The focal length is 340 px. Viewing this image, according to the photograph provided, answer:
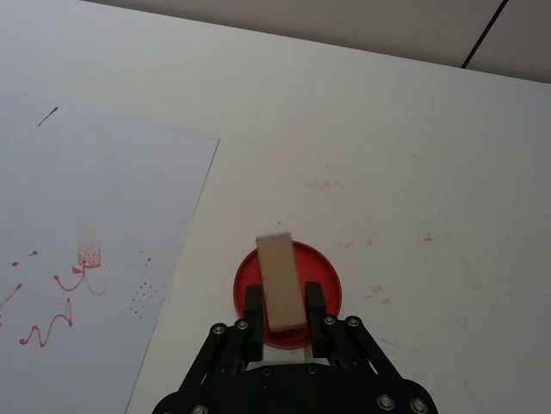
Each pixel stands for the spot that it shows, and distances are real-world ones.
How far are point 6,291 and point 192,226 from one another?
0.367 feet

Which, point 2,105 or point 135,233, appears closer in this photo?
point 135,233

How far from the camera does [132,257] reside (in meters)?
0.211

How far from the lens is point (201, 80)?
294 mm

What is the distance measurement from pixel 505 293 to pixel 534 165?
0.132m

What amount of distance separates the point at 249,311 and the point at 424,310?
0.129 meters

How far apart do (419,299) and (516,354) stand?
67 mm

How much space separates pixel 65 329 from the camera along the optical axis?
0.189 metres

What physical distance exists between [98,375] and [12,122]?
19.2 cm

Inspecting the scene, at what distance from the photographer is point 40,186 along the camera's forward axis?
225mm

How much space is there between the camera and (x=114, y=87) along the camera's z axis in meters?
0.275

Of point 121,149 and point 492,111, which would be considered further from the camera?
point 492,111

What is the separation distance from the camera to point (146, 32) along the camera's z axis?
0.316 metres

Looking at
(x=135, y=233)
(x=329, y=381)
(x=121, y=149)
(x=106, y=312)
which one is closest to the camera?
(x=329, y=381)

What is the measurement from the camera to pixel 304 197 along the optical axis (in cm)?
24.7

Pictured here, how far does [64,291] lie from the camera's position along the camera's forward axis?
0.198 meters

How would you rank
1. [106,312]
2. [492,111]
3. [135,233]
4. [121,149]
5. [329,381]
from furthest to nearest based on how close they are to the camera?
[492,111]
[121,149]
[135,233]
[106,312]
[329,381]

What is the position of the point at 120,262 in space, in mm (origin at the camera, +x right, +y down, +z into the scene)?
(-97, 34, 209)

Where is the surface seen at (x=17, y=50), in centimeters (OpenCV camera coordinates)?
(-21.8, -13.1, 28.2)

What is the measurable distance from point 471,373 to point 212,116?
256mm

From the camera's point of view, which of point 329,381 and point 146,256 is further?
point 146,256

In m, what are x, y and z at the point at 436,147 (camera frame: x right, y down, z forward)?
(0.135, -0.050, 0.287)

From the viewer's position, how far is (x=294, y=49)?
33.3 cm
